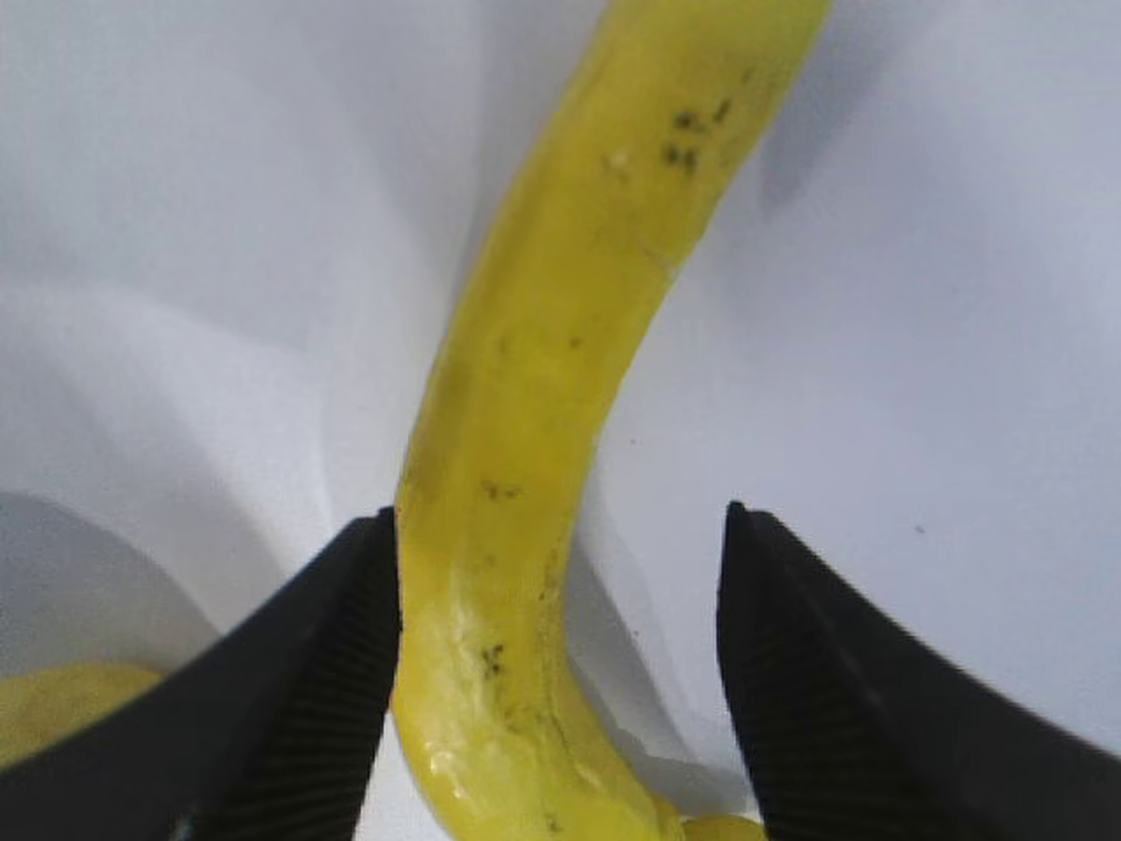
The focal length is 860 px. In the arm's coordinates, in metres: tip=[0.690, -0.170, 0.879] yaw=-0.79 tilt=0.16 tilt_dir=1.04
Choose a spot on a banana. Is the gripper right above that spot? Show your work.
Banana: pixel (678, 83)
Going straight down, the gripper lands at: (558, 516)
Error right in the image ≈ 0.017 m
Error up in the image ≈ 0.066 m
Image right, in the arm's axes = (cos(yaw), sin(yaw)) = (cos(-0.79), sin(-0.79)) = (0.704, -0.710)
Image up, in the arm's axes = (-sin(yaw), cos(yaw)) = (0.710, 0.704)
Move = error right × image right + error up × image up = 0.017 × (0.704, -0.710) + 0.066 × (0.710, 0.704) = (0.059, 0.034) m
New position = tip + move = (0.690, -0.170) + (0.059, 0.034) = (0.749, -0.136) m
Length of the move = √(0.059² + 0.034²) = 0.068 m
Lined up (within 0.02 m)? 0.068 ≥ 0.02, so no
